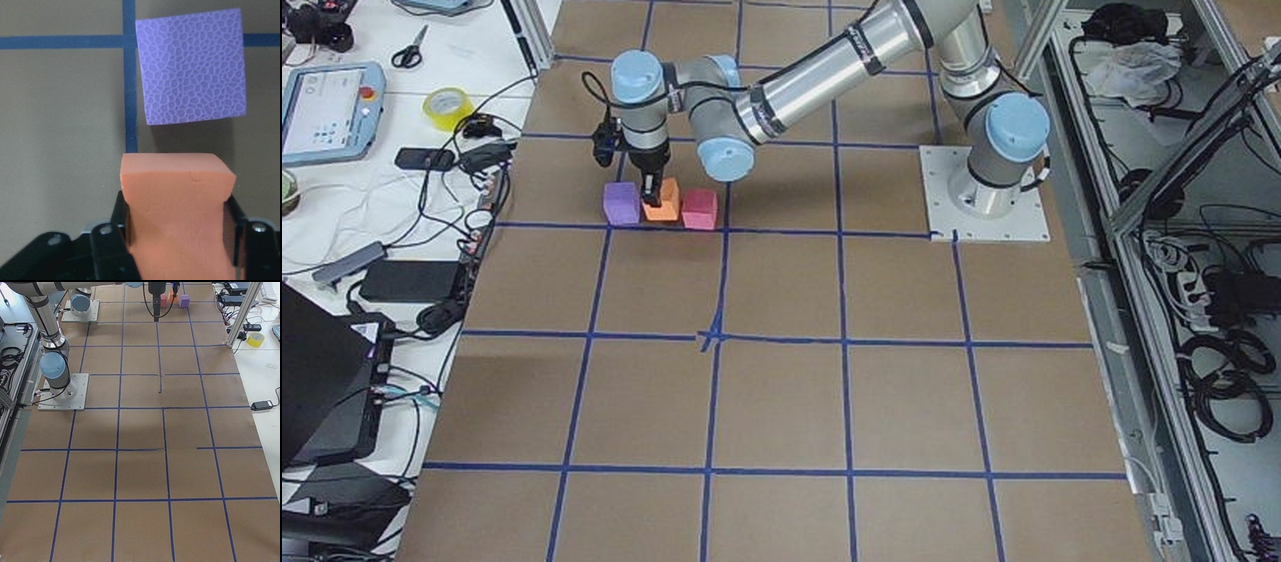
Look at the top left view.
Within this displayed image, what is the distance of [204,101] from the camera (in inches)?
6.08

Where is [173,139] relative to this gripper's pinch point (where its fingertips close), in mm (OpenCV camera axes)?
(7, -39, 63)

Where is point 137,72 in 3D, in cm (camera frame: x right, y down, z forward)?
(-0.2, -5.3, 21.4)

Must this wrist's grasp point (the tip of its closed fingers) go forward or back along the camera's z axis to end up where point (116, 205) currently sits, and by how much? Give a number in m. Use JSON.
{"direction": "back", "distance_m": 0.022}

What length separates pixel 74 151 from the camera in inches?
8.98

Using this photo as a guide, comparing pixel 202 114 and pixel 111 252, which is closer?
pixel 111 252

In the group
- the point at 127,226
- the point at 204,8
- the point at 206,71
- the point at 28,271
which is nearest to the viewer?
the point at 28,271

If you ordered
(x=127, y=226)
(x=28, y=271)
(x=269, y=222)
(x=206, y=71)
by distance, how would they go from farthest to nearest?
(x=269, y=222) → (x=206, y=71) → (x=127, y=226) → (x=28, y=271)

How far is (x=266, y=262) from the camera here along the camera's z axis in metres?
0.081

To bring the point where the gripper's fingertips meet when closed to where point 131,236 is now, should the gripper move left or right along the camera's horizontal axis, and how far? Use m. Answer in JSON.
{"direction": "left", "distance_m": 0.025}

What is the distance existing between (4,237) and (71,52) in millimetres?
169

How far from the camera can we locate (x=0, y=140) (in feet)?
0.753

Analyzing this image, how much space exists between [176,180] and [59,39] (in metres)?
0.146

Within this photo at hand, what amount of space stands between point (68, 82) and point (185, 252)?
15.1 cm

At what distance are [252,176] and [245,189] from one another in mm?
13

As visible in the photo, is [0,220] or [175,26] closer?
[175,26]

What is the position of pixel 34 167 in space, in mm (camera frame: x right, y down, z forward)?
(-88, 23, 232)

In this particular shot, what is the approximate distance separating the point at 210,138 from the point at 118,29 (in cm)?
11.2

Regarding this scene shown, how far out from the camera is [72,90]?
8.62 inches

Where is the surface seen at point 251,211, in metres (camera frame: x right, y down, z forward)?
(0.096, 0.061, 0.229)

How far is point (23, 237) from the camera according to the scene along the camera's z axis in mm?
244

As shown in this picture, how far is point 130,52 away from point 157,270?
0.504 feet

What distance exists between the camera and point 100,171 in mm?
230

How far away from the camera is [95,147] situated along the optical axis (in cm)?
22.6

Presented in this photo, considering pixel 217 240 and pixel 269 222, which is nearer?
pixel 217 240

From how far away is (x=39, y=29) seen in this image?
21.2 cm

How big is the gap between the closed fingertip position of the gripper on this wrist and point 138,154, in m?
0.037
